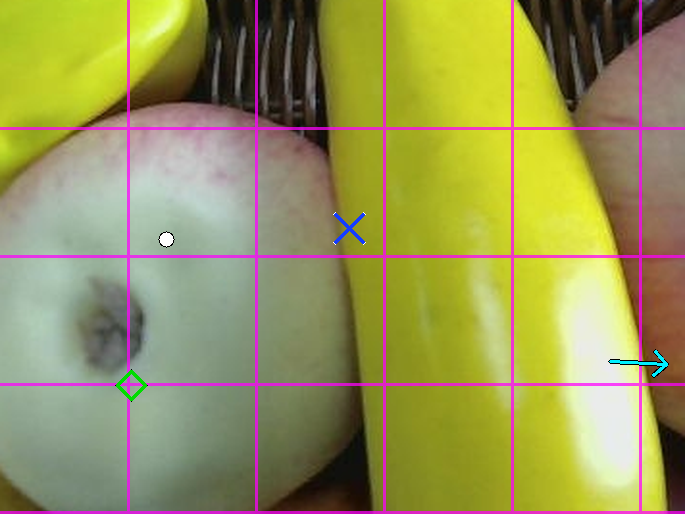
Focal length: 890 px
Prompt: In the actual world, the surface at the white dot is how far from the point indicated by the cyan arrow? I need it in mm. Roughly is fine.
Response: 82 mm

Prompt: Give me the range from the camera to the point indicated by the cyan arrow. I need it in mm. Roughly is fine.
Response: 144 mm

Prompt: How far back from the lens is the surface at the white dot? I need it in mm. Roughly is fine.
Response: 142 mm

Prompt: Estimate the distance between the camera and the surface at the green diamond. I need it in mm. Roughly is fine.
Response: 142 mm

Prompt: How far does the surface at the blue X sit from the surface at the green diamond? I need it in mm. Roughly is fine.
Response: 42 mm

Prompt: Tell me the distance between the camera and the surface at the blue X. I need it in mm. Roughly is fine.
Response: 142 mm

